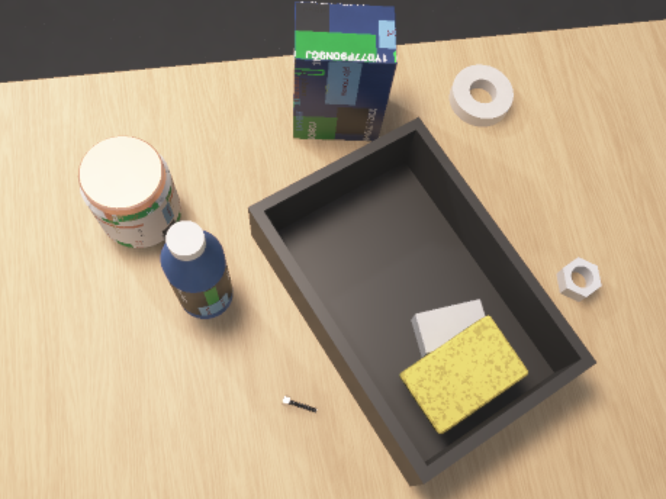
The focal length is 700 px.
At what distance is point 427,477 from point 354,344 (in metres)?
0.160

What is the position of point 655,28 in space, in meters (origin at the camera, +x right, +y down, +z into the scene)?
(0.407, -0.280, 0.874)

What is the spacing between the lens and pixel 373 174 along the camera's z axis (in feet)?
2.496

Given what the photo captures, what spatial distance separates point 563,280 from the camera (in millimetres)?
732

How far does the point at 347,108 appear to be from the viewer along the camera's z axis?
2.380ft

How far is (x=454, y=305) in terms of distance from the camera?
0.702 metres

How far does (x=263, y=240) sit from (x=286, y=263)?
0.047 metres

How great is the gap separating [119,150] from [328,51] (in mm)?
213

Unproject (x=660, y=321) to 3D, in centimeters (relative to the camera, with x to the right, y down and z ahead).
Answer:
(35.5, 7.8, 74.0)

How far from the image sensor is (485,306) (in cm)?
73.0

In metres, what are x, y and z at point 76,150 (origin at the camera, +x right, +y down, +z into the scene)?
(-0.272, -0.105, 0.765)

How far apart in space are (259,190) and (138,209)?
5.91 inches

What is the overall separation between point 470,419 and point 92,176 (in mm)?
428

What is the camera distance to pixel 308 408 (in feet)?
2.229

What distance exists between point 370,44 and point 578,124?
303 millimetres

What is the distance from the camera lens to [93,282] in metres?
0.717

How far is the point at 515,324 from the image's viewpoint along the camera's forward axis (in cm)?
72.6

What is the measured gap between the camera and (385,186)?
2.528 ft
